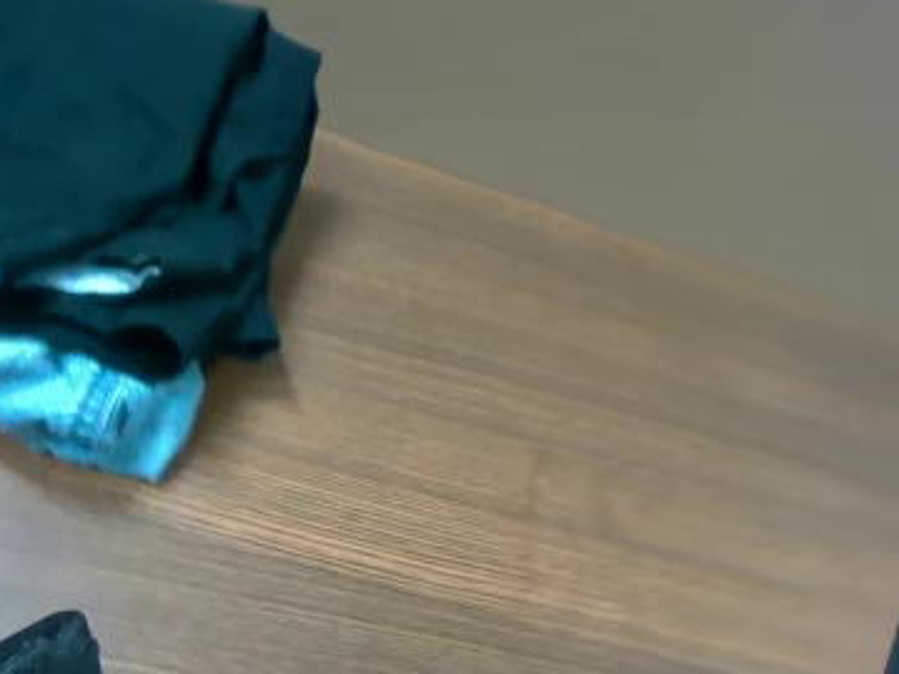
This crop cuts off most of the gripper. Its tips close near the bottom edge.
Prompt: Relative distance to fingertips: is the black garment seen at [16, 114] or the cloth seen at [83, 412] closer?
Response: the cloth

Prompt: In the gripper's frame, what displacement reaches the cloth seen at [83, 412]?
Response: 5.5 inches left / 2.4 inches down / 6.6 inches forward

